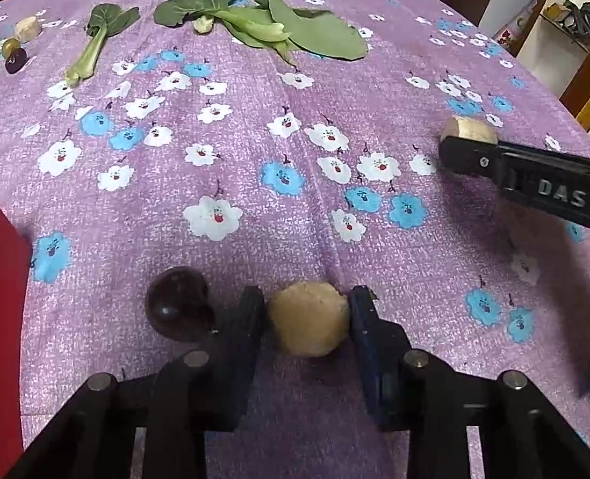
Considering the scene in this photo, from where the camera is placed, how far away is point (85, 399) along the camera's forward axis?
63 mm

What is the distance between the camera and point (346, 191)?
0.171m

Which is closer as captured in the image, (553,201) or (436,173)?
(553,201)

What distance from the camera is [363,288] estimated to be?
0.119 meters

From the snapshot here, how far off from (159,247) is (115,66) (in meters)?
0.168

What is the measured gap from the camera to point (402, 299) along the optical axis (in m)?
0.144

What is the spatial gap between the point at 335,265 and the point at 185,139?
107 mm

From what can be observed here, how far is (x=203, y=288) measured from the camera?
0.118 m

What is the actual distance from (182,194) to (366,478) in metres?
0.150

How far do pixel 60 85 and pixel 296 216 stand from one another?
0.207m

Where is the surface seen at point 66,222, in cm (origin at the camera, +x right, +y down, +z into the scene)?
(-11.3, -0.6, 13.4)

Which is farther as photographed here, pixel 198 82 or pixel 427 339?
pixel 198 82

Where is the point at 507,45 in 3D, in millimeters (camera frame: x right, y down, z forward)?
(894, -794, 994)

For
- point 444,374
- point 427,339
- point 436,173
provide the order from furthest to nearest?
point 436,173 > point 427,339 > point 444,374

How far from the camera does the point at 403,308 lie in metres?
0.142

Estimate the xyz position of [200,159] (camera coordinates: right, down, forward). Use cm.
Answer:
(-5.0, -4.2, 16.6)

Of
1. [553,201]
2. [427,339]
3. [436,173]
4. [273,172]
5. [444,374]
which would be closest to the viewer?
[444,374]

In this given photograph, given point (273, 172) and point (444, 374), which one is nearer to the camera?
point (444, 374)

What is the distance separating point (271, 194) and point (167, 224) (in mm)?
53

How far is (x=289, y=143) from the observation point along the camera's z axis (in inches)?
7.17

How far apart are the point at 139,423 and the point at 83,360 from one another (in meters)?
0.059

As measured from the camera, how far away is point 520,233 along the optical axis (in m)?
0.180

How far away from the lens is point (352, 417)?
113mm
